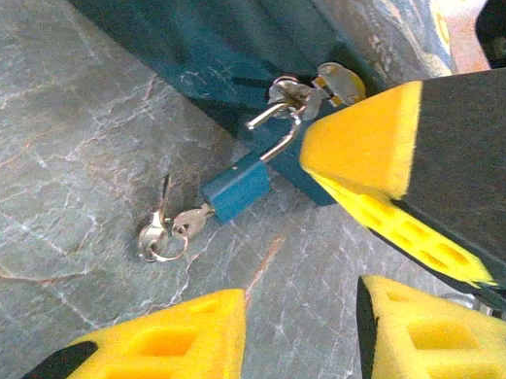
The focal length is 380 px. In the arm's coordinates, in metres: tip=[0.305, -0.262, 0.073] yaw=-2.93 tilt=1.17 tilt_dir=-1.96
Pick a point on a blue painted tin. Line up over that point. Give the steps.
Blue painted tin: pixel (185, 9)
Going straight down, the gripper lands at: (155, 304)
Offset right in the image ≈ -0.027 m (measured in the arm's xy plane; from this camera angle, the point appears right of the landing spot)
Offset up in the image ≈ 0.087 m
Image right, in the arm's axes = (cos(yaw), sin(yaw)) = (cos(-2.93), sin(-2.93)) = (-0.978, -0.210)
Image up, in the arm's axes = (-sin(yaw), cos(yaw)) = (0.210, -0.978)
Move = offset right * image right + offset up * image up = -0.027 * (-0.978, -0.210) + 0.087 * (0.210, -0.978) = (0.045, -0.079) m
New position = tip + move = (0.305, -0.262) + (0.045, -0.079) = (0.350, -0.341) m
Distance to move = sqrt(0.045^2 + (-0.079)^2) = 0.091 m
Lined up before the move (within 0.02 m)? 0.091 >= 0.02, so no
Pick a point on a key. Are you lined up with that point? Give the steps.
Key: pixel (190, 220)
Going straight down, the gripper lands at: (155, 304)
Offset right in the image ≈ 0.010 m
Offset up in the image ≈ 0.032 m
Image right, in the arm's axes = (cos(yaw), sin(yaw)) = (cos(-2.93), sin(-2.93)) = (-0.978, -0.210)
Image up, in the arm's axes = (-sin(yaw), cos(yaw)) = (0.210, -0.978)
Move = offset right * image right + offset up * image up = 0.010 * (-0.978, -0.210) + 0.032 * (0.210, -0.978) = (-0.003, -0.033) m
New position = tip + move = (0.305, -0.262) + (-0.003, -0.033) = (0.302, -0.295) m
Distance to move = sqrt((-0.003)^2 + (-0.033)^2) = 0.033 m
Lined up (within 0.02 m)? 0.033 >= 0.02, so no
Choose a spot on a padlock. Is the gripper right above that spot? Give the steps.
Padlock: pixel (237, 192)
Going straight down, the gripper lands at: (155, 304)
Offset right in the image ≈ 0.017 m
Offset up in the image ≈ 0.039 m
Image right, in the arm's axes = (cos(yaw), sin(yaw)) = (cos(-2.93), sin(-2.93)) = (-0.978, -0.210)
Image up, in the arm's axes = (-sin(yaw), cos(yaw)) = (0.210, -0.978)
Move = offset right * image right + offset up * image up = 0.017 * (-0.978, -0.210) + 0.039 * (0.210, -0.978) = (-0.008, -0.042) m
New position = tip + move = (0.305, -0.262) + (-0.008, -0.042) = (0.297, -0.304) m
Distance to move = sqrt((-0.008)^2 + (-0.042)^2) = 0.043 m
Lined up (within 0.02 m)? 0.043 >= 0.02, so no
